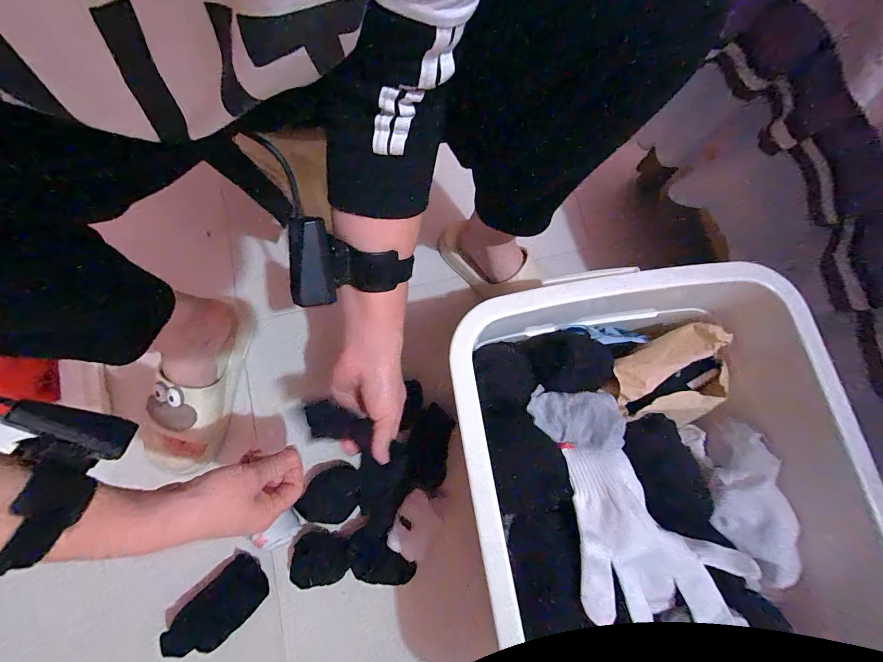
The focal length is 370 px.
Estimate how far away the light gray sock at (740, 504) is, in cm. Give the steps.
Edge pixels: (720, 423), (780, 591)
True span: about 17.4 cm
Span in pixels = sqrt((780 - 720)^2 + (591 - 423)^2) = 178 px
Distance = focal length * true span / span in pixels = 370 * 17.4 / 178 = 36.2 cm
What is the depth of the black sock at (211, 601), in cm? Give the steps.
Edge pixels: (163, 657), (260, 563)
True span: about 17.2 cm
Span in pixels = sqrt((260 - 163)^2 + (657 - 563)^2) = 135 px
Distance = focal length * true span / span in pixels = 370 * 17.2 / 135 = 47.1 cm
